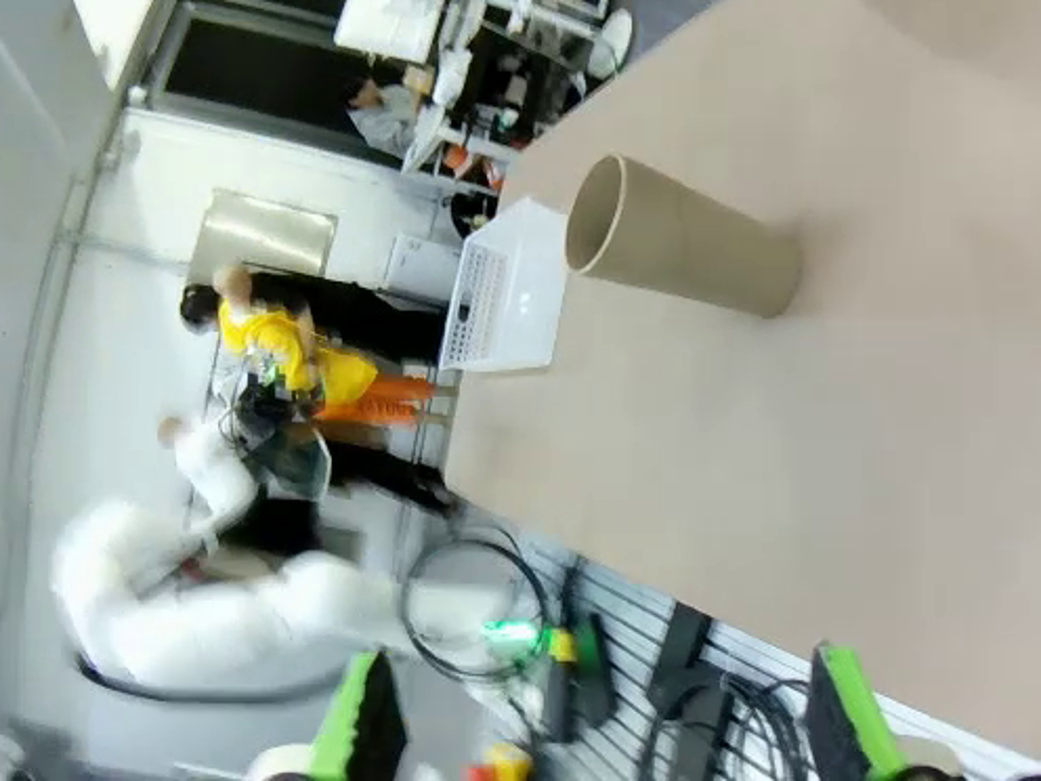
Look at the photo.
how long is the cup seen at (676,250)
171 mm
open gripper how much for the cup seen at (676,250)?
71 mm
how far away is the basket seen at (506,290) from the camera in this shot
1113 mm
